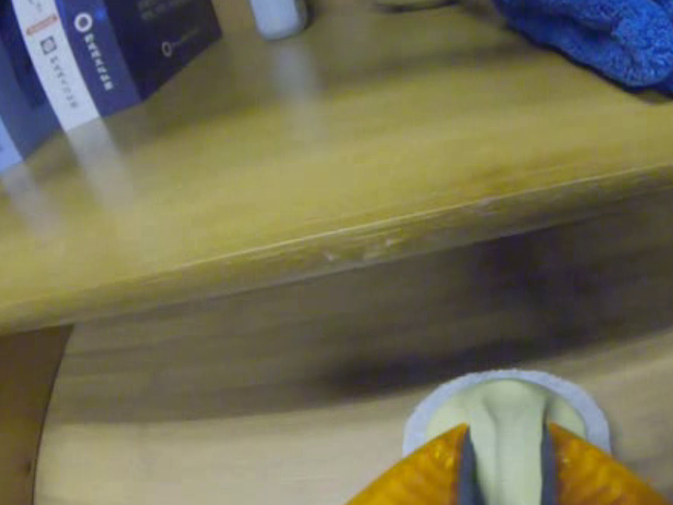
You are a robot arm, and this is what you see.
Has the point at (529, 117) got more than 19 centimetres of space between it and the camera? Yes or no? no
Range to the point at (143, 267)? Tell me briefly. It's about 13.5 centimetres away.
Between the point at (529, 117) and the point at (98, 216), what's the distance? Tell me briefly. They're about 15.6 centimetres apart.
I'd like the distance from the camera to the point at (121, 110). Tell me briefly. I'd estimate 28.7 centimetres.
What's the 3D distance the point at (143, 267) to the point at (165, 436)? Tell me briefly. Estimated: 14.0 centimetres.
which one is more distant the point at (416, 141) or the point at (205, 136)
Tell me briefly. The point at (205, 136) is further away.
